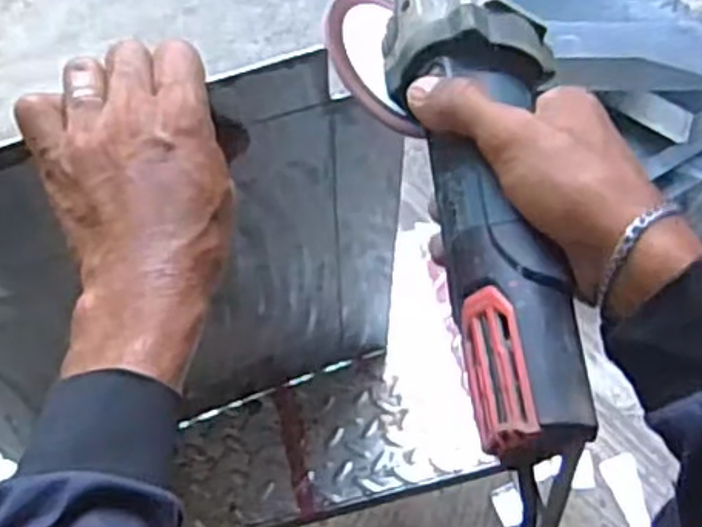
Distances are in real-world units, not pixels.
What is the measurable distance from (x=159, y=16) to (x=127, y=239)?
140.2 centimetres

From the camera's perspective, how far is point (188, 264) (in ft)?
1.392

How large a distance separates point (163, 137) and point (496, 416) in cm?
20.3

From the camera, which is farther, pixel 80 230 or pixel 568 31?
pixel 568 31

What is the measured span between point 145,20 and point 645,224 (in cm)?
152.8

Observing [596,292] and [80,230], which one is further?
[80,230]

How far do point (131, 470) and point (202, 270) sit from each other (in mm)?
102

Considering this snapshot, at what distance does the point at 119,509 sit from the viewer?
36.3 centimetres

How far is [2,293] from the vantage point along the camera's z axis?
575 millimetres

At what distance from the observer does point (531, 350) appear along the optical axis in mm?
364

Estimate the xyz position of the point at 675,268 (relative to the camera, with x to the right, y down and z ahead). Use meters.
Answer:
(0.129, 0.002, 0.347)

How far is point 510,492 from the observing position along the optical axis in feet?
3.788

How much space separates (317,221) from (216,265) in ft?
0.724

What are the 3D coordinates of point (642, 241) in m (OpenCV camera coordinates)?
(0.117, -0.009, 0.352)

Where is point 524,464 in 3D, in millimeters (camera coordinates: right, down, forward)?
(74, 86, 376)

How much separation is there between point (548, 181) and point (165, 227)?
0.181 m

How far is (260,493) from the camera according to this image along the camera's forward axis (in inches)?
33.92

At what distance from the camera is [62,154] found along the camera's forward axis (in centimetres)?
44.3

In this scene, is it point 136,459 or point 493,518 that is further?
point 493,518

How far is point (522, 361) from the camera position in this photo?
363 millimetres

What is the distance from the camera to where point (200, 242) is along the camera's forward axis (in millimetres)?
430

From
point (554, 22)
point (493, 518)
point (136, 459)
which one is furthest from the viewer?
point (554, 22)

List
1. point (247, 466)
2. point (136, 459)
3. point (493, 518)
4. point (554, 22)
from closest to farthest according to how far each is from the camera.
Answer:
point (136, 459) → point (247, 466) → point (493, 518) → point (554, 22)
